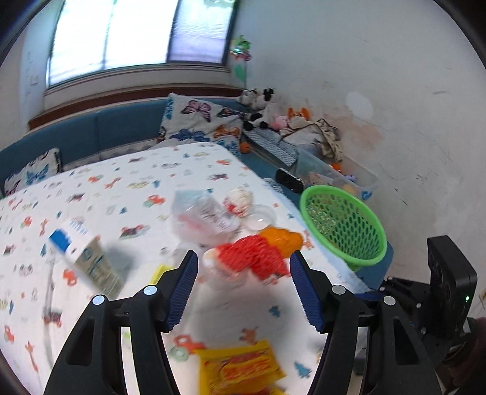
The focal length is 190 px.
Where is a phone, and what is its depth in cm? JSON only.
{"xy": [284, 177], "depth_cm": 103.9}
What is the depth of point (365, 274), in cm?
65.2
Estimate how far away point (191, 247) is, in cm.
24.3
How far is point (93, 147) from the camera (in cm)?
89.4
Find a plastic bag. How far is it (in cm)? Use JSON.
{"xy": [201, 221], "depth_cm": 24.5}
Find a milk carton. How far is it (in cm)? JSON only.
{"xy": [90, 251], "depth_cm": 14.1}
